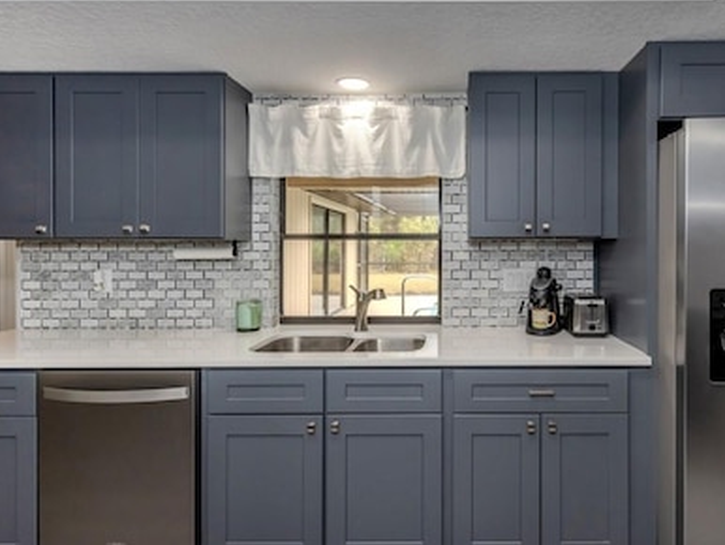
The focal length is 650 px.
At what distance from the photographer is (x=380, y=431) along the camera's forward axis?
8.69 ft

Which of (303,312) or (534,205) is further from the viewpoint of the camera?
(303,312)

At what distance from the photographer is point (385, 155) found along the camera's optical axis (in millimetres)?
3386

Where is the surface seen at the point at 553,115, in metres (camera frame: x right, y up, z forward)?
(0.89, 0.73, 2.98)

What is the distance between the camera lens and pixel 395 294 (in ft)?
11.8

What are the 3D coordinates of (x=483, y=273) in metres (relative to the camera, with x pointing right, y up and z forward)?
(0.64, 0.00, 3.40)

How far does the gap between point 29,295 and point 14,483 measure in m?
1.16

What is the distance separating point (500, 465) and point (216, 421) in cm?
116

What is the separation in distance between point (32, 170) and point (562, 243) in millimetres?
2609

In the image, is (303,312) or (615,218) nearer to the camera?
(615,218)

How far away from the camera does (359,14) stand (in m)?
2.29

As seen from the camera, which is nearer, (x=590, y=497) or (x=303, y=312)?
(x=590, y=497)

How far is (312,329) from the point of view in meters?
3.51

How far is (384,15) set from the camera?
2306 millimetres

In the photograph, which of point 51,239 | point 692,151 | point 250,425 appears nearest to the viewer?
point 692,151

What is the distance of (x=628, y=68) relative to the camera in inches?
111

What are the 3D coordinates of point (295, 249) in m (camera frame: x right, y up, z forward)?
(-0.36, 0.13, 3.67)

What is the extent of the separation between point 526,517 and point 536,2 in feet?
6.40

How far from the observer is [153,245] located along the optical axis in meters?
3.51

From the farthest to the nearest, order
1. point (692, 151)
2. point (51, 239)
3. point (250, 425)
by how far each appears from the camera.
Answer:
1. point (51, 239)
2. point (250, 425)
3. point (692, 151)

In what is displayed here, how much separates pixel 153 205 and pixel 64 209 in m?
0.41

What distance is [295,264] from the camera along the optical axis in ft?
12.0

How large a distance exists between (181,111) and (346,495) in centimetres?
189
